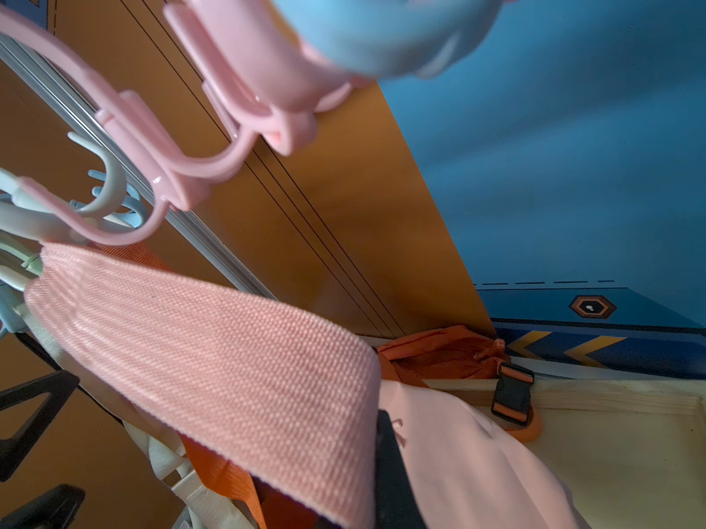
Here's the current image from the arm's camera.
[request] For the log: distance between point x=614, y=190 and point x=617, y=165?
(A) 1.3 centimetres (B) 0.7 centimetres (C) 2.4 centimetres (D) 4.4 centimetres
[reply] (C)
[request] Report the depth value at point x=614, y=190.
(A) 86.9 centimetres (B) 25.4 centimetres (C) 13.8 centimetres (D) 47.0 centimetres
[reply] (B)
[request] Give me the range from the camera to point x=518, y=64.
(A) 13.9 centimetres (B) 22.7 centimetres
[reply] (B)
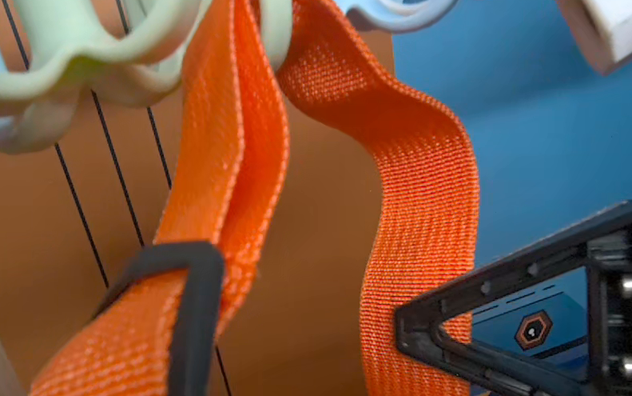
[request] For the log: distance between point x=386, y=98 and point x=417, y=168?
[reply] 3.2 centimetres
[request] Report the depth value at point x=419, y=250.
(A) 2.4 centimetres (B) 9.5 centimetres (C) 4.8 centimetres (D) 19.0 centimetres
[reply] (D)
[request] Give me the range from the camera to point x=484, y=97.
(A) 31.8 centimetres (B) 50.8 centimetres (C) 12.5 centimetres (D) 20.0 centimetres
[reply] (B)
